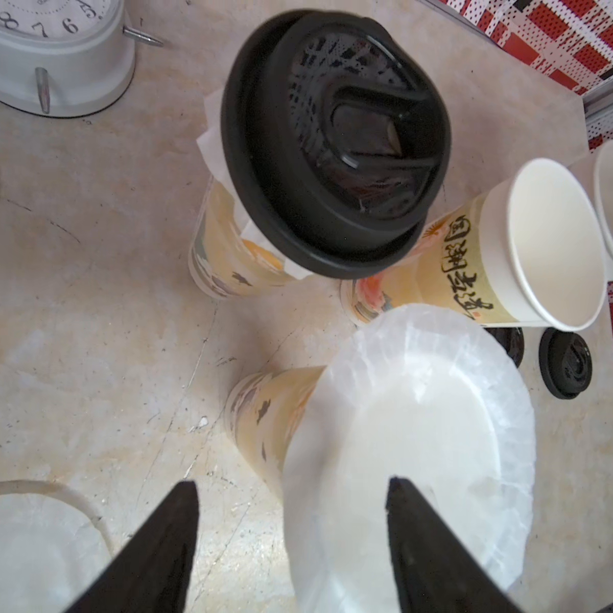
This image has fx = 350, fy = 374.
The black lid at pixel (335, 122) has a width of 8.5 cm.
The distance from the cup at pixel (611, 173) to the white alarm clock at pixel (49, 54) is 36.4 cm.
